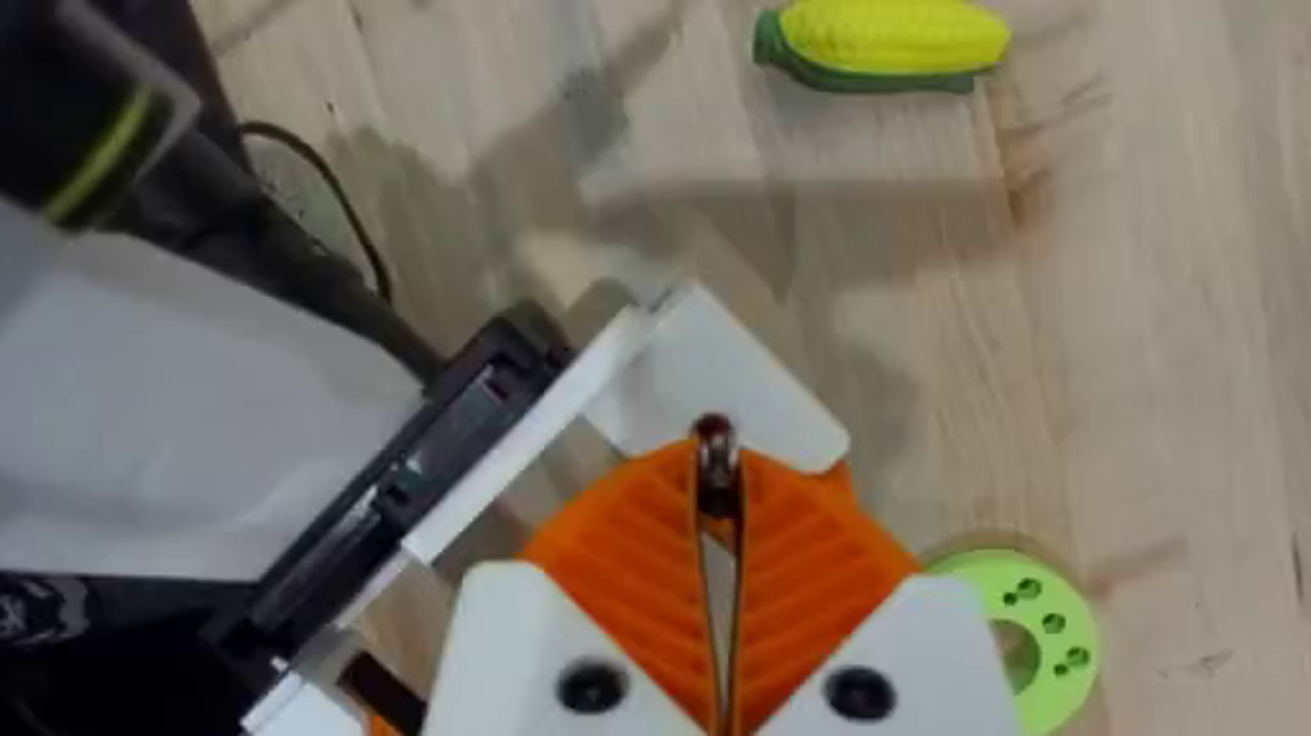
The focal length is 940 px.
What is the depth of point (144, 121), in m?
0.126
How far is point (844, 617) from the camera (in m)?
0.130
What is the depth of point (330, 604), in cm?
21.8
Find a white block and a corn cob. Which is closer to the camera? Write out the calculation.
White block: pixel (688, 384), depth ≈ 21.0 cm
Corn cob: pixel (877, 39), depth ≈ 32.5 cm
Depths: 21.0 < 32.5
Answer: white block
